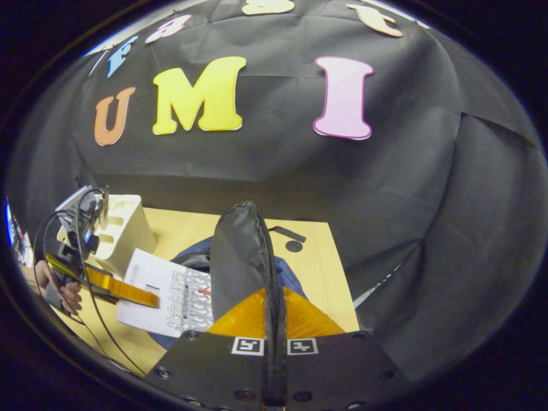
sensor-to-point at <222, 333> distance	7.0 cm
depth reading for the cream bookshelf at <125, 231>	37.4 cm
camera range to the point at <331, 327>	7.4 cm
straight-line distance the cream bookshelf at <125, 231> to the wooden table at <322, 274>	56.6 cm
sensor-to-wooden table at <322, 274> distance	49.5 cm
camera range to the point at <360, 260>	74.0 cm
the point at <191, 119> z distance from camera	53.1 cm
